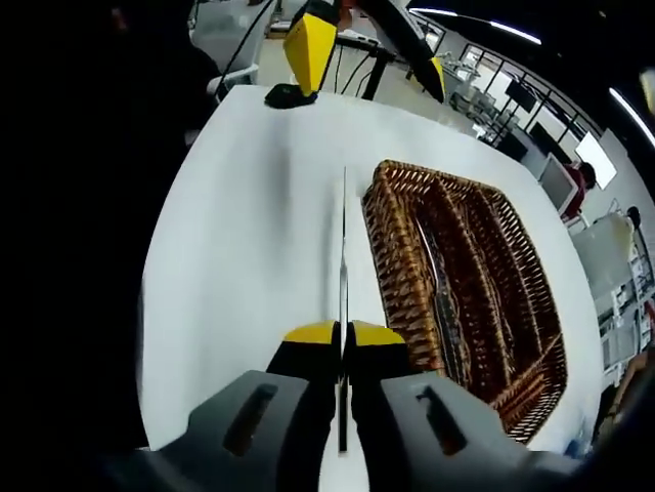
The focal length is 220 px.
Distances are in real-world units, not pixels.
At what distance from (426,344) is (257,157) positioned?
0.276 meters

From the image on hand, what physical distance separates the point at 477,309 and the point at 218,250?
250mm

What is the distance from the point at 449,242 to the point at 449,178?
9.2 centimetres

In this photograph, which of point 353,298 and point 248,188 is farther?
point 248,188

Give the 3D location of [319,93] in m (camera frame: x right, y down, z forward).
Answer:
(-0.045, -0.332, 0.450)

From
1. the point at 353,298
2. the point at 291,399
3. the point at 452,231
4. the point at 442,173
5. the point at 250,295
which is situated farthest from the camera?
the point at 442,173

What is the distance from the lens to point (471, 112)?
3.663 m

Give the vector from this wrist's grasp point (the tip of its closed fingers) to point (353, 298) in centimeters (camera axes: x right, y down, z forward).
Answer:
(0.2, 0.6, 6.0)

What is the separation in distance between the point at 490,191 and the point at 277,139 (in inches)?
13.38

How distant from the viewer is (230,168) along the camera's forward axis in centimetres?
23.4

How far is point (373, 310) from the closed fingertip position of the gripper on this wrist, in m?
0.064

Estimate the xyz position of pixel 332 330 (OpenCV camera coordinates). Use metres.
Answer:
(-0.003, 0.048, 0.097)

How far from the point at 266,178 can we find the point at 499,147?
4.480 m

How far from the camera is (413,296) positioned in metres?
0.154

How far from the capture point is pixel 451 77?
3.343 metres

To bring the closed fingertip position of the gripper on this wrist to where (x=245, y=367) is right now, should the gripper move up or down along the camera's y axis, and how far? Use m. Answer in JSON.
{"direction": "down", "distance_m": 0.047}

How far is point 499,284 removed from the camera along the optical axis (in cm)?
21.7

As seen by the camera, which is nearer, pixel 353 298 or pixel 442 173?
pixel 353 298

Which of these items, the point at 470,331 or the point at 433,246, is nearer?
the point at 470,331

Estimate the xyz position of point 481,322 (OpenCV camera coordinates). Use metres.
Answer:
(0.137, 0.088, 0.160)

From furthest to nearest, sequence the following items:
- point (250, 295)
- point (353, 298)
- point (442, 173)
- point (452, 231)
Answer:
1. point (442, 173)
2. point (452, 231)
3. point (353, 298)
4. point (250, 295)

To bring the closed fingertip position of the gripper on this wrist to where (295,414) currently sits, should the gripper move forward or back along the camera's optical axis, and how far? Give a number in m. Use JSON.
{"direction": "back", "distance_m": 0.085}

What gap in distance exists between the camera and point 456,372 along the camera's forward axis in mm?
155

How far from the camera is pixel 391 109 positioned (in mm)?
522

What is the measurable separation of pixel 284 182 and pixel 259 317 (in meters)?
0.154

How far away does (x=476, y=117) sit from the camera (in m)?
3.659

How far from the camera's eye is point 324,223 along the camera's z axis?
22.7 centimetres
